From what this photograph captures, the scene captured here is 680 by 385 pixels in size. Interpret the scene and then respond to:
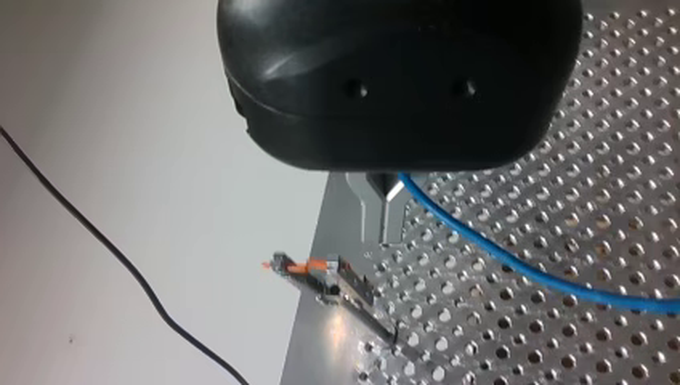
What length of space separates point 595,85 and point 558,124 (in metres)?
0.044

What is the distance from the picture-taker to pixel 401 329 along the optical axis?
349 millimetres

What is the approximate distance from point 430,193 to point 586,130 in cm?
12.5

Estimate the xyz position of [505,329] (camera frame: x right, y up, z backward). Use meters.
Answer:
(0.108, -0.082, -0.328)

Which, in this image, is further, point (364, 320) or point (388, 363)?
point (388, 363)

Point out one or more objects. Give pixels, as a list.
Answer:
- post clip (321,273)
- blue cable (515,262)

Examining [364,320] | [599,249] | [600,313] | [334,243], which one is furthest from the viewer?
[334,243]

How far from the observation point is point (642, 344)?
0.305 metres

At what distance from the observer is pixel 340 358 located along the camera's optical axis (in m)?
0.352

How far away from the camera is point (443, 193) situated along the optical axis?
38.4 cm

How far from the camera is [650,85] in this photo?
0.373 metres

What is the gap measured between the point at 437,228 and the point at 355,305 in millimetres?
132

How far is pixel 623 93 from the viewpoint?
376 mm

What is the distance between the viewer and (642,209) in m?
0.336

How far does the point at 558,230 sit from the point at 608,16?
19.8 cm

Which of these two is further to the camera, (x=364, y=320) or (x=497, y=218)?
(x=497, y=218)

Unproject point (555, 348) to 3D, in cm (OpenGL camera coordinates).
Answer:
(13.5, -9.1, -31.5)

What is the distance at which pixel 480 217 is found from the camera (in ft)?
1.215
